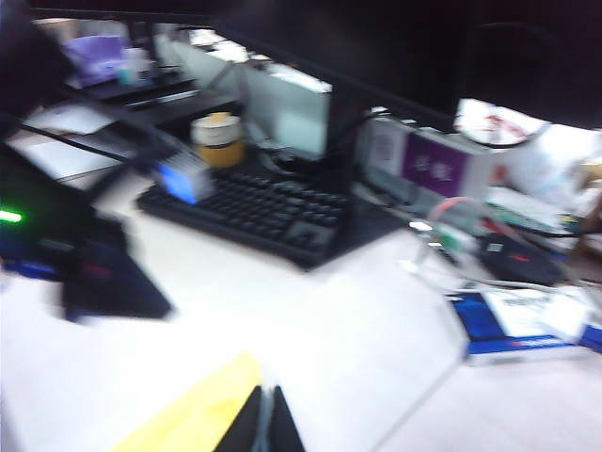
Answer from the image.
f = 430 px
**Tell me the distance from the camera to point (282,210). I need it in millimetres.**
675 mm

**How far into the scene is point (22,234), counting from the camera, in millimetres?**
237 mm

**Relative to the camera, is point (2,79) farther off than point (452,207)? (Y/N)**
N

**Does point (115,303) or point (171,95) sit farther from the camera?**
point (171,95)

**If I'm looking through this camera, how far away is point (220,306), in millimetres?**
568 mm

